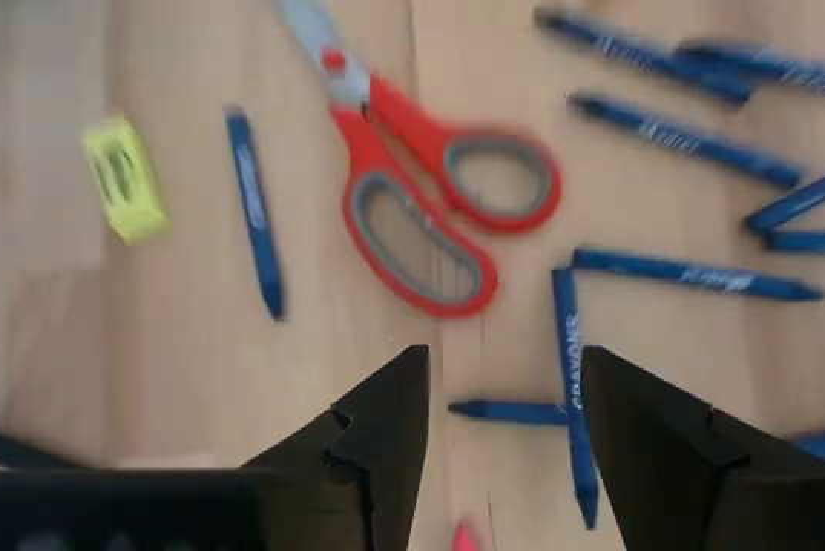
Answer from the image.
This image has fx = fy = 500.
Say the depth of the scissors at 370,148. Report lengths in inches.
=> 7.6
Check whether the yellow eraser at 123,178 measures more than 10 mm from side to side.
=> Yep
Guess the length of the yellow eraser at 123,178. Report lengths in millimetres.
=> 55
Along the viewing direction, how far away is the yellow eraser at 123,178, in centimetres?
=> 20.4
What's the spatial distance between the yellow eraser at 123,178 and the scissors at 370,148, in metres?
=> 0.106
